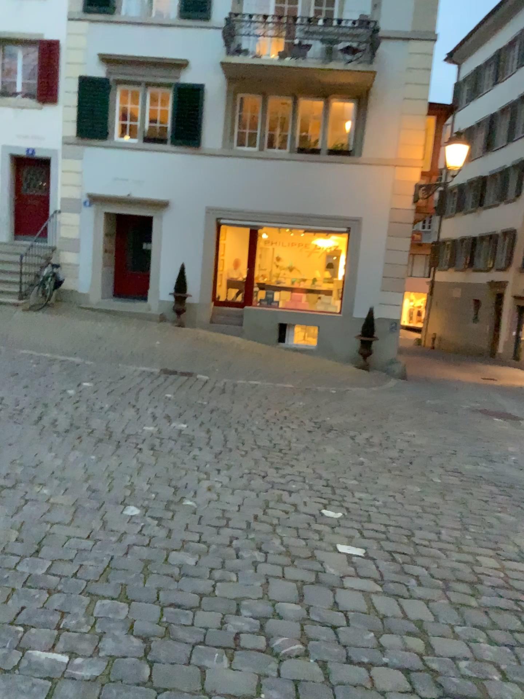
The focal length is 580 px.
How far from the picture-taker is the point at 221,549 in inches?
114

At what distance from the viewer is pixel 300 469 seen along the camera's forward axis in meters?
4.51

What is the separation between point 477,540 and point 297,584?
1.51 m

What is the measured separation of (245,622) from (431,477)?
9.51 feet

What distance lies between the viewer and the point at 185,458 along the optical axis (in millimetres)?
4328

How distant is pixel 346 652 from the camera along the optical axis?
221 cm

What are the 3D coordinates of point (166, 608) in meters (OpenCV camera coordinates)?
(-0.37, 1.06, 2.31)

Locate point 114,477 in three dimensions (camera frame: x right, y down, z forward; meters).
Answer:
(-0.92, 0.85, 3.66)

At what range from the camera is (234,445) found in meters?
4.90

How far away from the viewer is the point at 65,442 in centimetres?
418

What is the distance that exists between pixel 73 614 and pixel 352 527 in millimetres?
1801

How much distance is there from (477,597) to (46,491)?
233 centimetres

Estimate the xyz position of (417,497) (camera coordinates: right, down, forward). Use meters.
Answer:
(1.15, 1.14, 4.26)

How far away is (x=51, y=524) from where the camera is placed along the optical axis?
2873 mm

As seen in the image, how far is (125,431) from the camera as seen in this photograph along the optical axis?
4738 millimetres

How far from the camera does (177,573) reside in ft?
8.50
